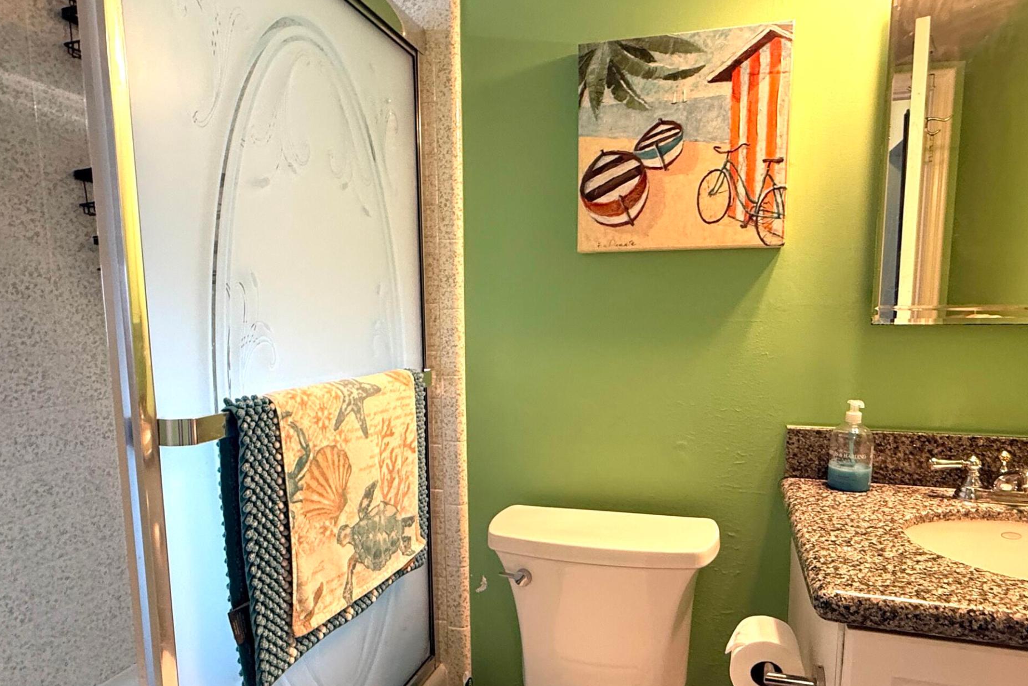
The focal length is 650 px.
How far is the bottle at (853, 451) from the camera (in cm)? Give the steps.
Edge pixels: (854, 399), (848, 491)
Physical size ≈ 17.6 cm
Size in pixels = √((854 − 848)² + (491 − 399)²) = 92 px
Depth = focal length × physical size ÷ size in pixels = 650 × 17.6 ÷ 92 = 124.3 cm
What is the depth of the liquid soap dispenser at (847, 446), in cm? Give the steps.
Edge pixels: (853, 399), (848, 491)
Physical size ≈ 17.5 cm
Size in pixels = √((853 − 848)² + (491 − 399)²) = 92 px
Depth = focal length × physical size ÷ size in pixels = 650 × 17.5 ÷ 92 = 123.6 cm
